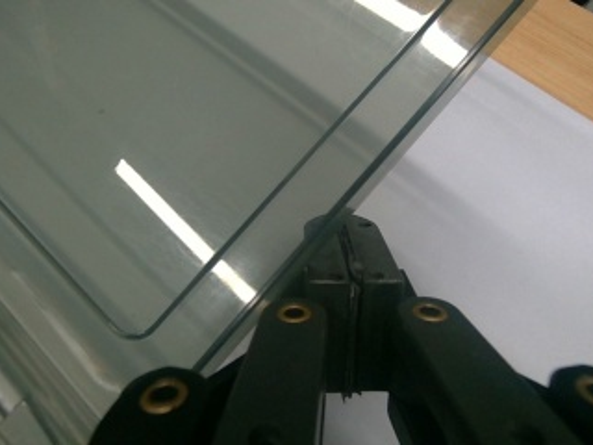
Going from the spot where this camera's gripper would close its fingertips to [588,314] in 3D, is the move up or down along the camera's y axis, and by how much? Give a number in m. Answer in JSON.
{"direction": "down", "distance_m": 0.020}

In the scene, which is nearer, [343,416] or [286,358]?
[286,358]

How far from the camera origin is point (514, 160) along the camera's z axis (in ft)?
0.446

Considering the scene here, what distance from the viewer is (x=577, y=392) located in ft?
0.175

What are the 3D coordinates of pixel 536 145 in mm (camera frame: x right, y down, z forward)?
(84, -27, 139)

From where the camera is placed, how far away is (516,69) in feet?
0.606

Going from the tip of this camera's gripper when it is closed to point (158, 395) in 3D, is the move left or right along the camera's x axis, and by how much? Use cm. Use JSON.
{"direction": "left", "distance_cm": 3.0}

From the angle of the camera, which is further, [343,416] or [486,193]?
[486,193]

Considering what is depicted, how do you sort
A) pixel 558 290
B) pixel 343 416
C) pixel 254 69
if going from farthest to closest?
pixel 254 69 > pixel 558 290 > pixel 343 416

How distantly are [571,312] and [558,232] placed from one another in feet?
0.083

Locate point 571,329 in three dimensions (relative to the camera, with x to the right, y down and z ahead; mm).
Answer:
(78, 30, 112)

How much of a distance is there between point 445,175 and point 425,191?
0.010 m

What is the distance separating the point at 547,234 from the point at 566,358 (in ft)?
0.123

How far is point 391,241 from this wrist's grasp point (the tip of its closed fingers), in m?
0.020

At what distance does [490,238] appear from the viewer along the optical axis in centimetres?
12.2

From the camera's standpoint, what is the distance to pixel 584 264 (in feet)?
0.396

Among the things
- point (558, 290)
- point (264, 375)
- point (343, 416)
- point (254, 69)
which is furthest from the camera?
point (254, 69)

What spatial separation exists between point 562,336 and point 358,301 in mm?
72

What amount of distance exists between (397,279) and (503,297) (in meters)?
0.056

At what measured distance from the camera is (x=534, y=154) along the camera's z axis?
0.452 feet

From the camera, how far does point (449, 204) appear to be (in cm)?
12.7

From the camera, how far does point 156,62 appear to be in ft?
0.483

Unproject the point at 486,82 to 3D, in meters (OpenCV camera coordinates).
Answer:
(0.072, -0.053, 0.151)

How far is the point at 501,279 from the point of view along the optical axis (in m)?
0.117

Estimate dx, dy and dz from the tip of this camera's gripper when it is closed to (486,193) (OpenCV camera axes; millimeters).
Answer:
(51, -16, 17)

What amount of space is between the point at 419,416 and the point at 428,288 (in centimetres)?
5.5

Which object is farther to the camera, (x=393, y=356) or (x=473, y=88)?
(x=473, y=88)
